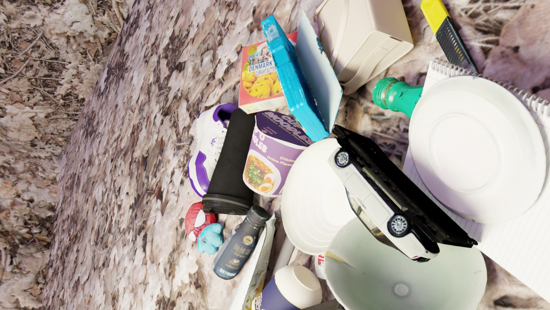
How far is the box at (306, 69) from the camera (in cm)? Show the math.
Opposite edges: (273, 15), (315, 142)
Physical span parallel to the image plane ≈ 21.8 cm
Span in pixels = √((315 - 273)² + (142 - 15)²) = 134 px
Focal length ≈ 390 px
Depth = focal length · physical span / span in pixels = 390 · 21.8 / 134 = 63.4 cm
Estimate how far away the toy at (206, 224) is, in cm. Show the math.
Opposite edges: (190, 206), (219, 249)
Physical span parallel to the image plane ≈ 11.7 cm
Span in pixels = √((219 - 190)² + (249 - 206)²) = 52 px
Depth = focal length · physical span / span in pixels = 390 · 11.7 / 52 = 87.8 cm
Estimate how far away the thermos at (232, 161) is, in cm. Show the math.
Opposite edges: (235, 109), (228, 214)
Physical span parallel to the image plane ≈ 21.8 cm
Span in pixels = √((235 - 228)² + (214 - 109)²) = 105 px
Depth = focal length · physical span / span in pixels = 390 · 21.8 / 105 = 81.0 cm
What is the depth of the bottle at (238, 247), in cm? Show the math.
Opposite edges: (264, 209), (218, 276)
Physical span parallel to the image plane ≈ 15.8 cm
Span in pixels = √((264 - 218)² + (276 - 209)²) = 81 px
Depth = focal length · physical span / span in pixels = 390 · 15.8 / 81 = 76.1 cm
